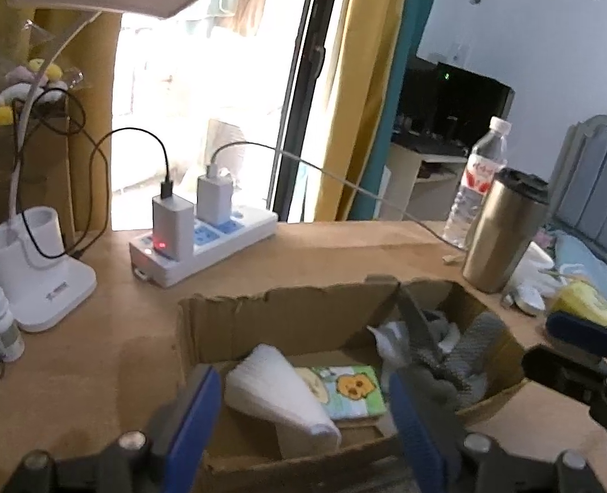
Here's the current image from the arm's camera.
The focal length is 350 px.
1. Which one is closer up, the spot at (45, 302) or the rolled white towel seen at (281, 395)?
The rolled white towel seen at (281, 395) is closest.
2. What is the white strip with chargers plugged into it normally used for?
Powering several electrical devices
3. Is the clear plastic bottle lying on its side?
No, it's upright
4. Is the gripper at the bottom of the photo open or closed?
Open
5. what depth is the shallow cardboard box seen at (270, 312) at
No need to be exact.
The depth is 26 cm.
